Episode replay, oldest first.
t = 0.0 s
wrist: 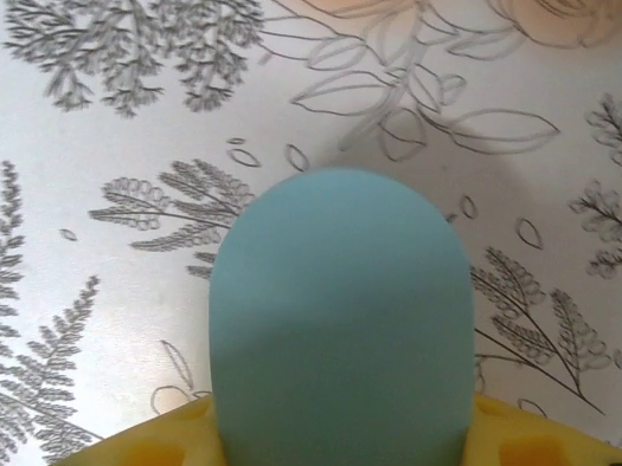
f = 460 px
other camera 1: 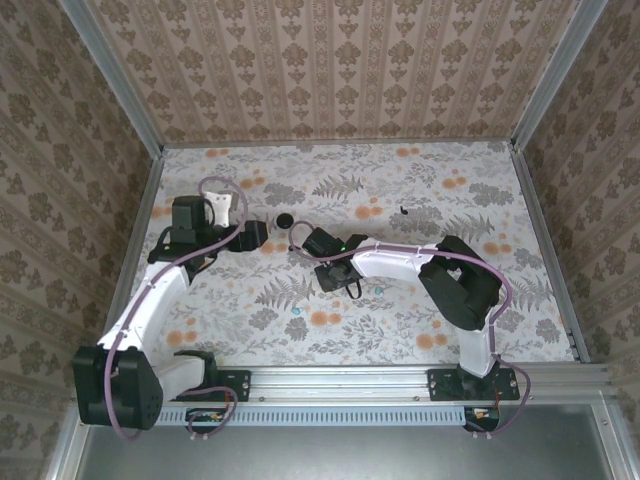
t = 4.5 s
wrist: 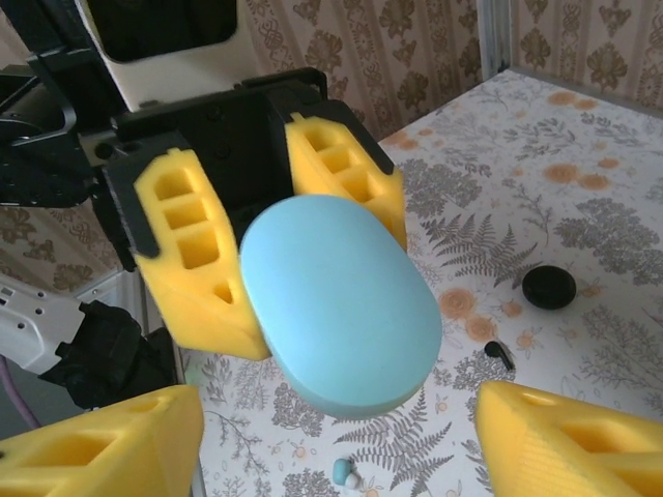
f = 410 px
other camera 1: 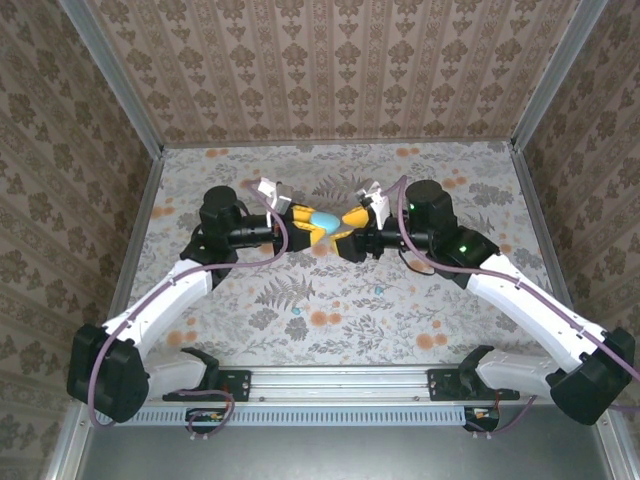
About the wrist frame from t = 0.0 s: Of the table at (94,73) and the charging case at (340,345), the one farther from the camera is the table.
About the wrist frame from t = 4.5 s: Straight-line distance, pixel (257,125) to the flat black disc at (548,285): 36.0 cm.
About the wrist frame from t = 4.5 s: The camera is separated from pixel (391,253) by 10.1 cm.
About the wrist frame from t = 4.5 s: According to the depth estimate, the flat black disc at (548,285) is 40.4 cm from the camera.
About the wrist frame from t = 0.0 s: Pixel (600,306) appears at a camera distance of 8.9 cm.
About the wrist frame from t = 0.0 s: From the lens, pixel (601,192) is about 8.6 cm away.
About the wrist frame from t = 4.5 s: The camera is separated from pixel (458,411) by 37.0 cm.
